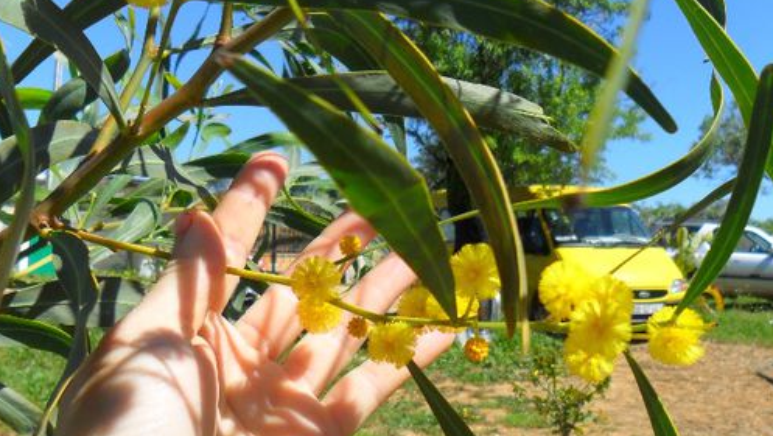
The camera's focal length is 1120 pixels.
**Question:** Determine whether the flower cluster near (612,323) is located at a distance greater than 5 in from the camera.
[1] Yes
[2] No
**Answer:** 1

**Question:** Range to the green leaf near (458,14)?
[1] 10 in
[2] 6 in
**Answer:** 1

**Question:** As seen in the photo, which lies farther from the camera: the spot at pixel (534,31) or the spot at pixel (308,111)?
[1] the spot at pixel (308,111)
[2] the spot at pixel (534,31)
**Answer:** 2

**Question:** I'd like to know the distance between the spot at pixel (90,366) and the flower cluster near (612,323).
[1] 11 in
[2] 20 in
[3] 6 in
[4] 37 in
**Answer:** 3

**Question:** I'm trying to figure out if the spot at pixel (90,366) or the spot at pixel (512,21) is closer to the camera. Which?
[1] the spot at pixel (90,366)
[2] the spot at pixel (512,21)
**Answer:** 2

